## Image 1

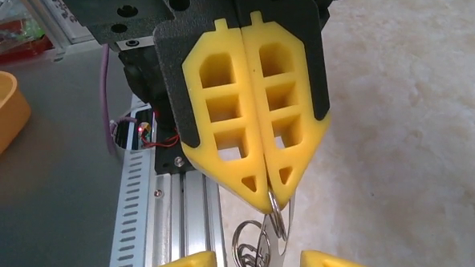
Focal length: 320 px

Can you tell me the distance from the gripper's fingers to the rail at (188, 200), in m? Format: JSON {"answer_m": 0.309}
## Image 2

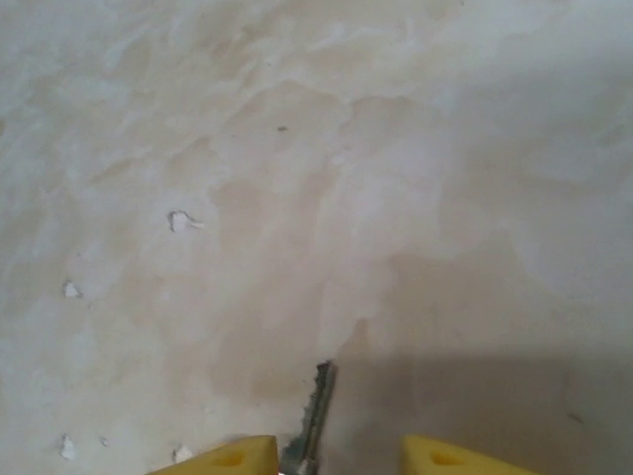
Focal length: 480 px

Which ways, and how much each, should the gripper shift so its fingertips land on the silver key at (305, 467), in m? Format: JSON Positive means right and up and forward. {"right_m": -0.007, "up_m": -0.013, "forward_m": 0.010}
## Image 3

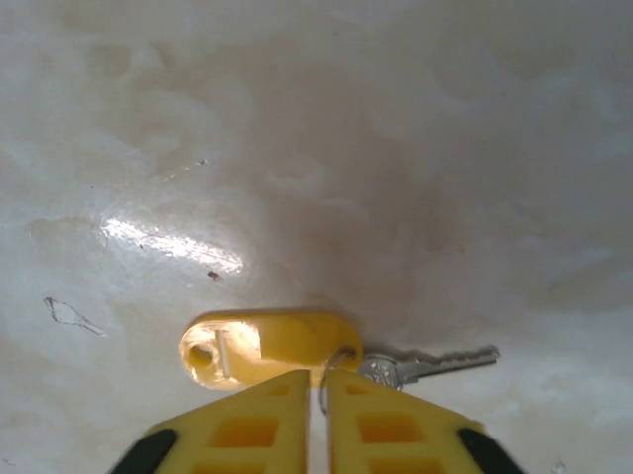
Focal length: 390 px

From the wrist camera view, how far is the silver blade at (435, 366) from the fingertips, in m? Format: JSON {"answer_m": 0.034}
